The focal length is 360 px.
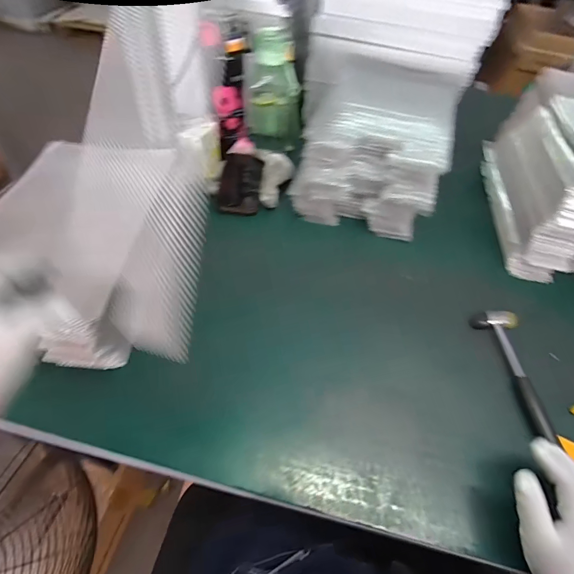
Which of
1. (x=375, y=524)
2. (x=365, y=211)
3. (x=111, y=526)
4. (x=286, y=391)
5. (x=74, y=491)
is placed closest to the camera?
(x=375, y=524)

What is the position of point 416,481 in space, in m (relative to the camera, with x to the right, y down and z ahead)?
(0.146, 0.218, 0.402)

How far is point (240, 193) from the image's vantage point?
34.75 inches

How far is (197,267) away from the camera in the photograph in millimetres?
573

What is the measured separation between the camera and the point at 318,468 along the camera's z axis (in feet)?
1.336

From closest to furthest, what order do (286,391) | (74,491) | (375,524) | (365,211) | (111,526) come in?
(375,524)
(286,391)
(365,211)
(74,491)
(111,526)

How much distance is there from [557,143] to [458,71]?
29.3 centimetres

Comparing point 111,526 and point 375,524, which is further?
point 111,526

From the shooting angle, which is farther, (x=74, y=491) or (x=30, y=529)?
(x=74, y=491)

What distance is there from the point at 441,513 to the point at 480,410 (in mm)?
156

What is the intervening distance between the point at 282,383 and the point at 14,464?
535 mm

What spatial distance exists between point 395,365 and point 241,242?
323 mm

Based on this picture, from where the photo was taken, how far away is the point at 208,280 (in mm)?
572

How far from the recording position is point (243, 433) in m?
0.533

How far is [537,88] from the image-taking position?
0.665 meters

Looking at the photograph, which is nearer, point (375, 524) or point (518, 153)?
point (375, 524)

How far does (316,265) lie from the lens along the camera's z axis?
2.009 ft

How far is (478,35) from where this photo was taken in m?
0.692

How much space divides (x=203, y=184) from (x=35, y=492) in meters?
0.679

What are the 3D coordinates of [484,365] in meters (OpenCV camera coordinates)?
(0.277, 0.110, 0.500)

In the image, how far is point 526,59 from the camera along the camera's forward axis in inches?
74.10

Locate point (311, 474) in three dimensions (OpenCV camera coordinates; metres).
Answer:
(0.028, 0.211, 0.402)

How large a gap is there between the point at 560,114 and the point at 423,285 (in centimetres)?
36.2
